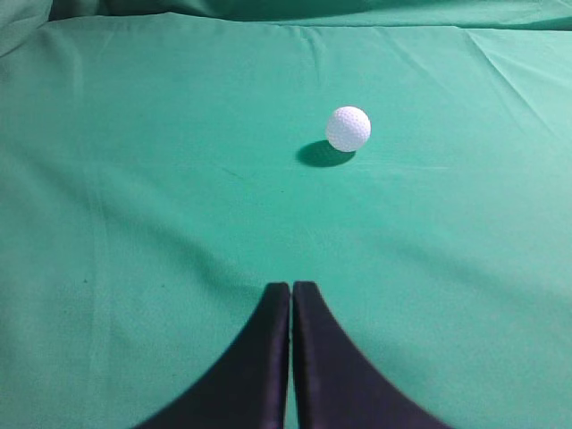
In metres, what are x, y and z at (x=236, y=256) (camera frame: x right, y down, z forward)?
(-0.031, 0.036, 0.277)

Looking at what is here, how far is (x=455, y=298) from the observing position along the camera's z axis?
26.5 centimetres

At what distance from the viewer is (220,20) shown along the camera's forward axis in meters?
0.550

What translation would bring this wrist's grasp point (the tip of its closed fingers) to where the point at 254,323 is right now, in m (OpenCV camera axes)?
(-0.009, -0.006, -0.028)

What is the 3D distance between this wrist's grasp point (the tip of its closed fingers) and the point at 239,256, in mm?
160

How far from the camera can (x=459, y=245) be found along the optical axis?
0.295 metres

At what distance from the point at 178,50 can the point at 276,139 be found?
19.1cm

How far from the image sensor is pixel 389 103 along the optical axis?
16.71 inches

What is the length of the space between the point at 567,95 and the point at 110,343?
1.548 ft

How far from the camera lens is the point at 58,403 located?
21.4 cm

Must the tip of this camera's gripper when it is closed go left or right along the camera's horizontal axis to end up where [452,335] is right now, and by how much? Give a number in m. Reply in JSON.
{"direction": "right", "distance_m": 0.091}

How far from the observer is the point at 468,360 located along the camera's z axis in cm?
23.9

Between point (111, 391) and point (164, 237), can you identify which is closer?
point (111, 391)

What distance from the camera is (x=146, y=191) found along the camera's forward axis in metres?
0.316

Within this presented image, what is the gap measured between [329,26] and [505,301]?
405 millimetres

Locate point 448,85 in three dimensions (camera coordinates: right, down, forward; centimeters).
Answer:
(16.6, -11.7, 45.3)

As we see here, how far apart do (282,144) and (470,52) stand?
0.933 feet

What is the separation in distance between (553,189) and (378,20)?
0.326 meters

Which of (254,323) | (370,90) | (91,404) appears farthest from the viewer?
(370,90)

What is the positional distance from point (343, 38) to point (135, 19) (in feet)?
0.824

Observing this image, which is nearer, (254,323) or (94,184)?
(254,323)

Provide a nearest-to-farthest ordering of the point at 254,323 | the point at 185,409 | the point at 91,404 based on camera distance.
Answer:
1. the point at 185,409
2. the point at 254,323
3. the point at 91,404

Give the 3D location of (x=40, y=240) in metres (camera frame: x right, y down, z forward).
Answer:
(-0.153, 0.026, 0.277)

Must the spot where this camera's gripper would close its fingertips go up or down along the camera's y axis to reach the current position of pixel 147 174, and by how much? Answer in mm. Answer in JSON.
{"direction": "up", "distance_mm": 51}

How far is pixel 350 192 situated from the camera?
0.327m

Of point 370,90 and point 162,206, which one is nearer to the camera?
point 162,206

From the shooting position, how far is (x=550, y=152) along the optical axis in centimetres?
37.8
